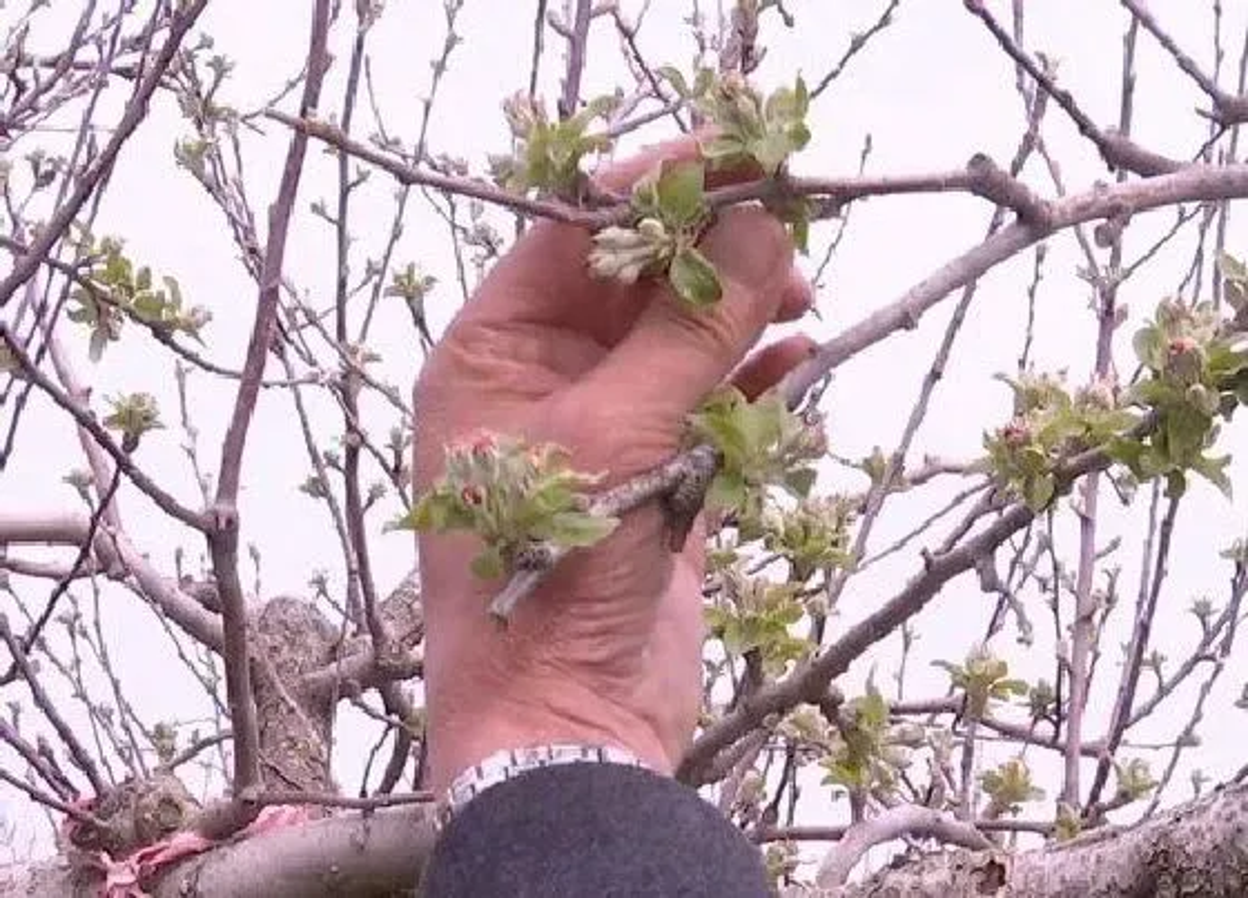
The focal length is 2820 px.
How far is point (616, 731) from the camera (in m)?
0.843
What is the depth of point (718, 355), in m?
0.800
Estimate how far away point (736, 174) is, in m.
0.805
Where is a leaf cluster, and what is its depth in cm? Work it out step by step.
Pixel: (509, 502)
Opposite edges: (420, 498), (618, 522)
Span in pixels = √((618 - 420)² + (522 - 498)²) = 199 px
Actual span ≈ 5.2 cm
Distance from the camera = focal length · actual span / span in pixels = 2820 · 5.2 / 199 = 73.7 cm
